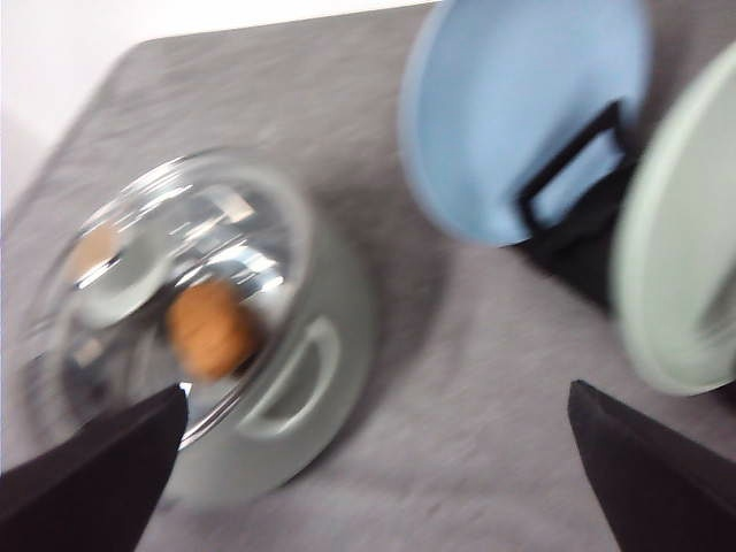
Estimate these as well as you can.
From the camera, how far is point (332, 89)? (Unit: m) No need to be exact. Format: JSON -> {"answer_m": 0.62}
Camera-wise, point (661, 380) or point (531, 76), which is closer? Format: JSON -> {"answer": "point (661, 380)"}
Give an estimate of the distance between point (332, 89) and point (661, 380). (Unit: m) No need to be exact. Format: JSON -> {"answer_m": 0.49}
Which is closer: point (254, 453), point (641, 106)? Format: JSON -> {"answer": "point (254, 453)"}
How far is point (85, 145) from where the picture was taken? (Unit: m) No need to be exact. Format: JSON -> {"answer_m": 0.79}
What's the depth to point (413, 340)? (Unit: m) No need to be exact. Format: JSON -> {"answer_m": 0.42}
